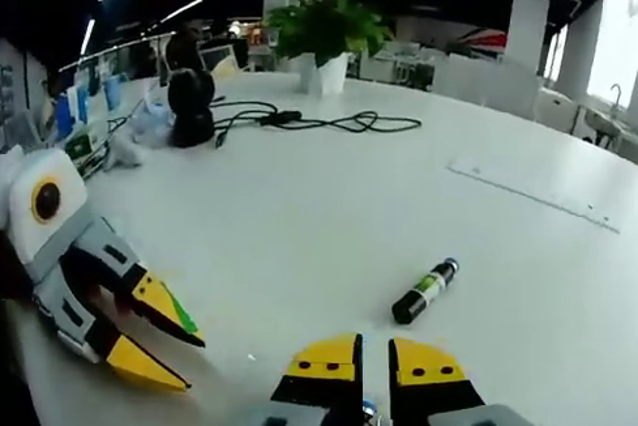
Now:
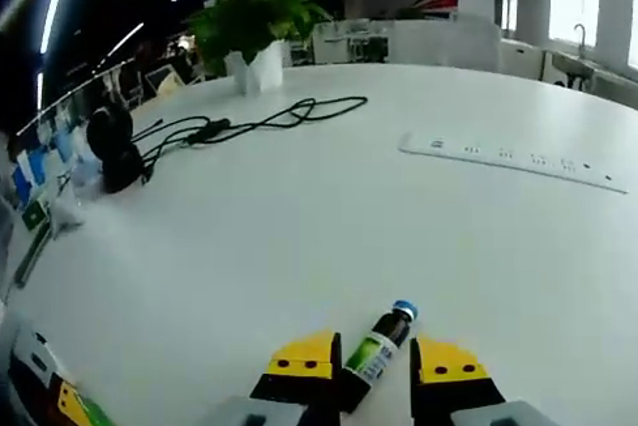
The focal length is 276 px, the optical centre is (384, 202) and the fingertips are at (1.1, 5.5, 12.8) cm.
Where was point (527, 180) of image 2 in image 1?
[546, 212]
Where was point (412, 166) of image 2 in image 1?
[454, 185]
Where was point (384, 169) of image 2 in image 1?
[430, 184]
